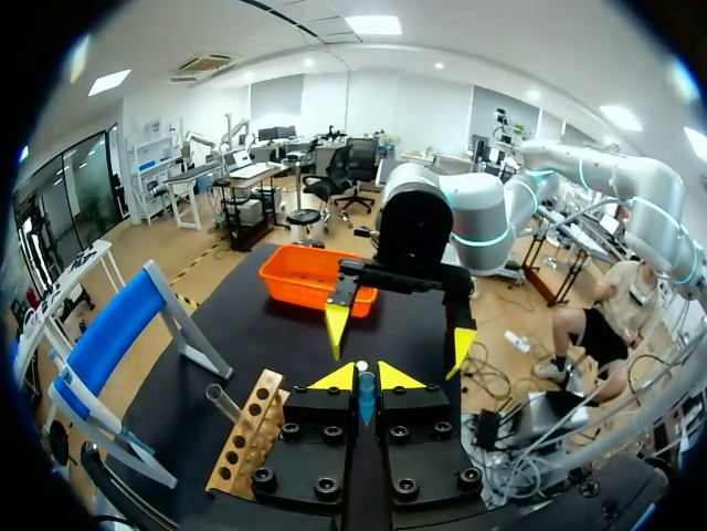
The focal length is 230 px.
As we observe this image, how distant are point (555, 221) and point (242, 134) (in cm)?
592.5

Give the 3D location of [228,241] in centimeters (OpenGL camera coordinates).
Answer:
(-152.7, 39.4, -227.9)

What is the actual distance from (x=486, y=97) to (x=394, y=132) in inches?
87.95

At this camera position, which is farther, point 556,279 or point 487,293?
point 556,279

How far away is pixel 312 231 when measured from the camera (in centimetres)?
251.0

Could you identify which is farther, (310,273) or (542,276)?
(542,276)

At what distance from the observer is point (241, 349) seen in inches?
18.16

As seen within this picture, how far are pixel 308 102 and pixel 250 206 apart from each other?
361.8 centimetres

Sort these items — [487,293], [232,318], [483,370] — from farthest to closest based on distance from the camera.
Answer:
[487,293] > [483,370] > [232,318]

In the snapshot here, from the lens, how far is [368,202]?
3154 millimetres

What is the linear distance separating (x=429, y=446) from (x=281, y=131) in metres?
6.021

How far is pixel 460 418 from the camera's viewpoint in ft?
1.216

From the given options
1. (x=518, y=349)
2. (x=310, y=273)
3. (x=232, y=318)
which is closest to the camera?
(x=232, y=318)

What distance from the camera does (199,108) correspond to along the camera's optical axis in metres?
3.063

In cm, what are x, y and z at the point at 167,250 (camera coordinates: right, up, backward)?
(-241.2, 32.4, -209.3)

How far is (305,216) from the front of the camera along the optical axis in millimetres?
2001

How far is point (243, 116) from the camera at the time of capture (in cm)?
442.1

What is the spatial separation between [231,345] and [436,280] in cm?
47.5

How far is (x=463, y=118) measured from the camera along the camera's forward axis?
3764 mm

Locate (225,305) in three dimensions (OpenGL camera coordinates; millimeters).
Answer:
(-378, -78, -555)

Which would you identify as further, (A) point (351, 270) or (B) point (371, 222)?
(B) point (371, 222)

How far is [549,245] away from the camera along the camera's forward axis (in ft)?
9.987

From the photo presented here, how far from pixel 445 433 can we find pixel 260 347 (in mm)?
489
